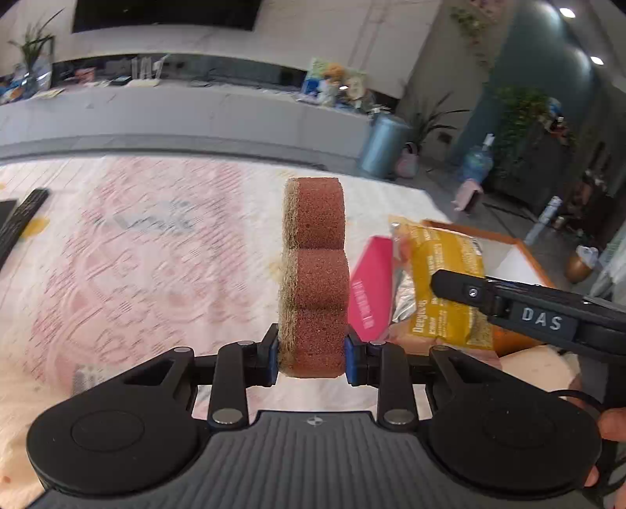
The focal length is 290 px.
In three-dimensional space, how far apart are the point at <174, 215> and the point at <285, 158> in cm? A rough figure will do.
132 cm

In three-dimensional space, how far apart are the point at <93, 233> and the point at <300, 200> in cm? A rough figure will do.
38 cm

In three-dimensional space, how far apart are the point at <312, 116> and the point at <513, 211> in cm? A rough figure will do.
228 cm

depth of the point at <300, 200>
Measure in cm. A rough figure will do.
15 cm

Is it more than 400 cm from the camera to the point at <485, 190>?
no

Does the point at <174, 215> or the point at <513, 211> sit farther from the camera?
the point at <513, 211>

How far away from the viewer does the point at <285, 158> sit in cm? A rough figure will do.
162 cm

